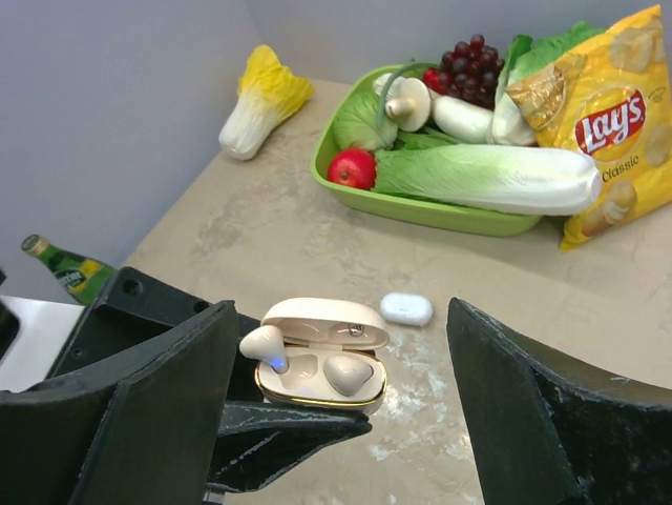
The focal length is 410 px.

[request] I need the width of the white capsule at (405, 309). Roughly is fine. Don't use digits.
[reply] Four centimetres
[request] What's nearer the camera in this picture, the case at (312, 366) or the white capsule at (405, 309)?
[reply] The case
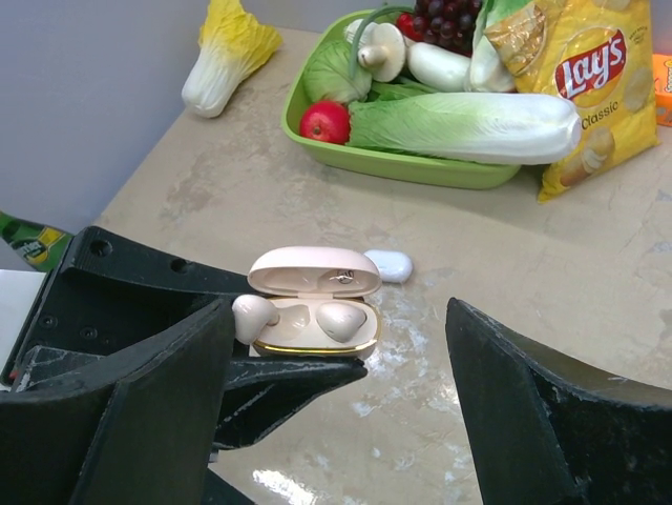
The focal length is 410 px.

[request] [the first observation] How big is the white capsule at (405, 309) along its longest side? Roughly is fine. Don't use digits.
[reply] Seven centimetres
